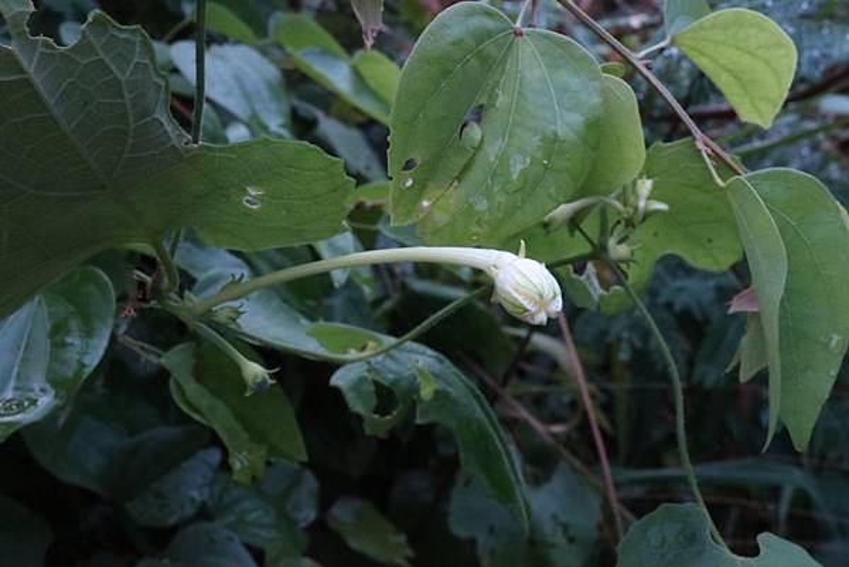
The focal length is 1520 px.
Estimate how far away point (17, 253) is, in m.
0.445
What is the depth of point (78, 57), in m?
0.407
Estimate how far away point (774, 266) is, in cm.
46.8
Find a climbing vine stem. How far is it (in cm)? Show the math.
Pixel: (675, 390)
Endpoints: (602, 252), (726, 546)
Size in pixels = √((726 − 602)² + (546 − 252)²) = 319 px
Real size ≈ 10.6 cm
Distance from the camera = focal length × real size / size in pixels = 1520 × 10.6 / 319 = 50.5 cm
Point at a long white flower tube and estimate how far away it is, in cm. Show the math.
Pixel: (500, 265)
Endpoints: (194, 304), (556, 282)
Size in pixels = √((556 − 194)² + (304 − 282)²) = 363 px
Real size ≈ 10.4 cm
Distance from the camera = focal length × real size / size in pixels = 1520 × 10.4 / 363 = 43.5 cm
